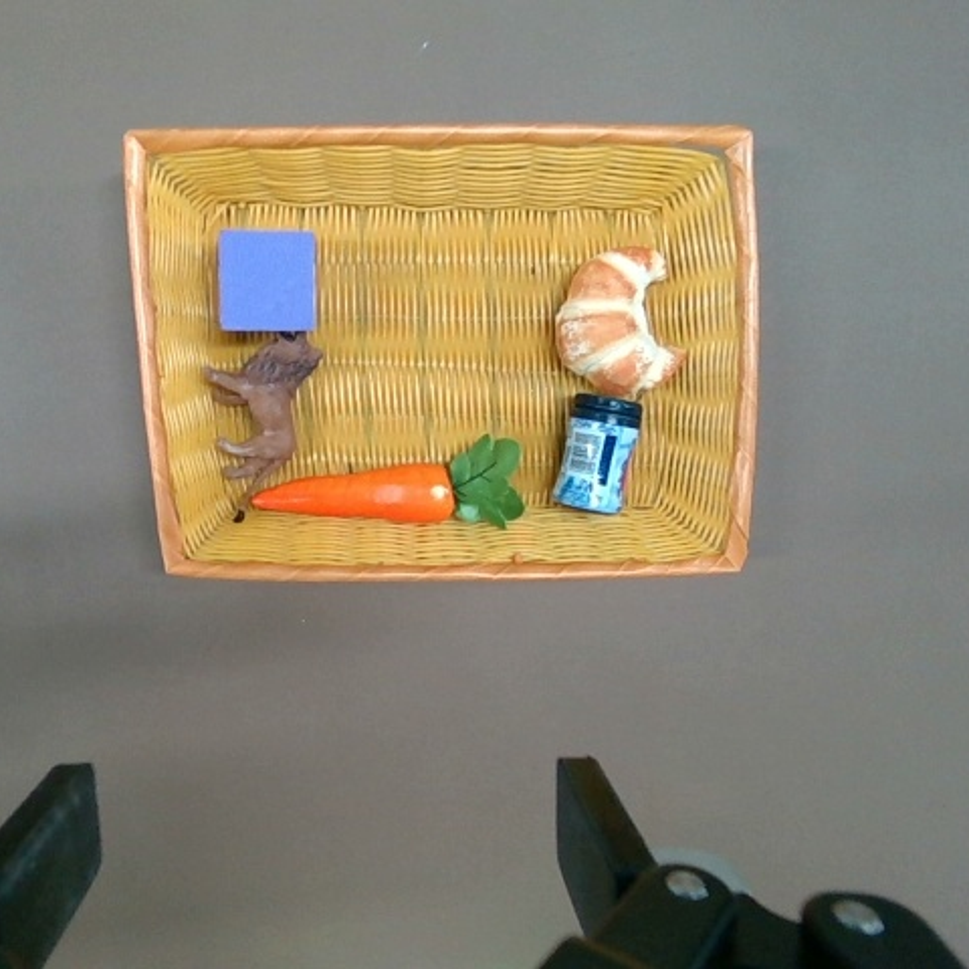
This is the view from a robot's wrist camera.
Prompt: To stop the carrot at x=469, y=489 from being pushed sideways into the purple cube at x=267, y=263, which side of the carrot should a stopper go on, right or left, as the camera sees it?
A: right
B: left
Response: B

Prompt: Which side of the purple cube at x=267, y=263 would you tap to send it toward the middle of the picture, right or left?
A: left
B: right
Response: A

